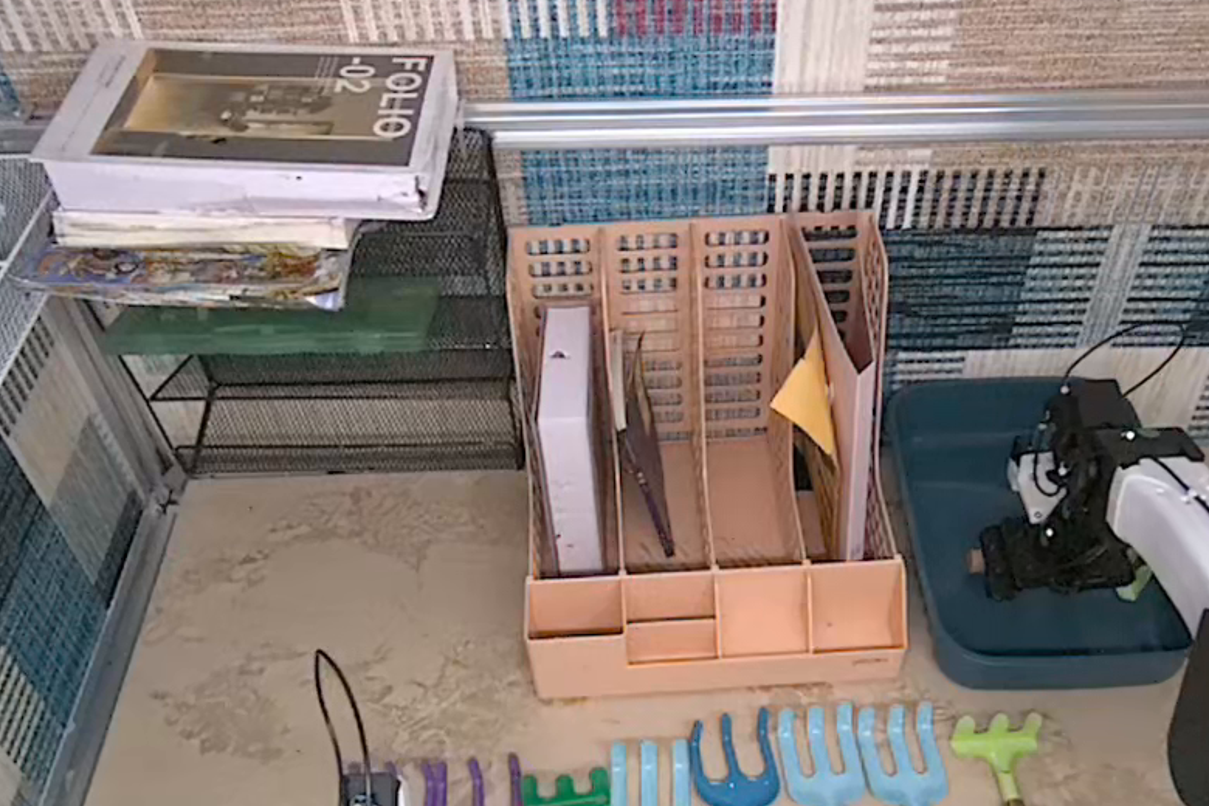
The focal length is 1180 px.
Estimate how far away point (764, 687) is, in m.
1.06
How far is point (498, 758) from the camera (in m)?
1.01
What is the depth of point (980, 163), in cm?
103.0
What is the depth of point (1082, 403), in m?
0.94
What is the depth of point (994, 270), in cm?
112.1
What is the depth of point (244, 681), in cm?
107.2
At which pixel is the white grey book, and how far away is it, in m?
(569, 403), 0.984 m
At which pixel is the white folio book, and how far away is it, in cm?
(262, 130), 84.6 cm
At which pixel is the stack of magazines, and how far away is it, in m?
(191, 259), 0.839 m
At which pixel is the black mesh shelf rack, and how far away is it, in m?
(416, 352), 0.968 m
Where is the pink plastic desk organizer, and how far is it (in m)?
(681, 422), 1.223 m
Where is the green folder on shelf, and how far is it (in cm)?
(371, 318), 103.2 cm
